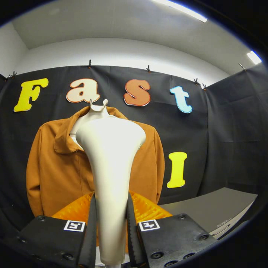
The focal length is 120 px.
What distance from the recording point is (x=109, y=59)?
0.895 metres

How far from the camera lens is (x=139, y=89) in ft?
2.874

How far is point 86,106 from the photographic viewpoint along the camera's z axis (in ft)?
2.372

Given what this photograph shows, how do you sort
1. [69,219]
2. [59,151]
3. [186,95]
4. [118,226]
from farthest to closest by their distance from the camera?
[186,95]
[59,151]
[118,226]
[69,219]

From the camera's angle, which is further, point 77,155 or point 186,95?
point 186,95

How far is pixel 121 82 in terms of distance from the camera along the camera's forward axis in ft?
2.781

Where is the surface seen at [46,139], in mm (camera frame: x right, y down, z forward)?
(-247, 17, 283)

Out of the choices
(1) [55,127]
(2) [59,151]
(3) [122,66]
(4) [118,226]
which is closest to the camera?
(4) [118,226]

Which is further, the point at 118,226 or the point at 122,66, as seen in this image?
the point at 122,66

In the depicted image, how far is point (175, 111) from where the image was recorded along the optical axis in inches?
36.47

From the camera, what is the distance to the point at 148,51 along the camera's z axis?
106.0cm

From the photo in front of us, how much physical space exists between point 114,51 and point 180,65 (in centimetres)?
75.8

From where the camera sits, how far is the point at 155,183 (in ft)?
1.085

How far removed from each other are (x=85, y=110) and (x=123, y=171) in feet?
1.009

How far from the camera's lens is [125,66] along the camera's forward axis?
91.6 cm

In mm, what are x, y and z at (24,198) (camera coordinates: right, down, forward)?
(-722, 517, 453)

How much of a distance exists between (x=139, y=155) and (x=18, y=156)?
2.569 feet

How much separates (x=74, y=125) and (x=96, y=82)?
61.1 centimetres

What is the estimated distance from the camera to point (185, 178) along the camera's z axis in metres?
0.872

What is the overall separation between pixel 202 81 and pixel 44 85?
1623 millimetres

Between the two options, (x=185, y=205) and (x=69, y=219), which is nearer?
(x=69, y=219)

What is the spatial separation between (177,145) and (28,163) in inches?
35.80

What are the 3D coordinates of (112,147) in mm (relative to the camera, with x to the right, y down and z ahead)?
(-21, 15, 118)
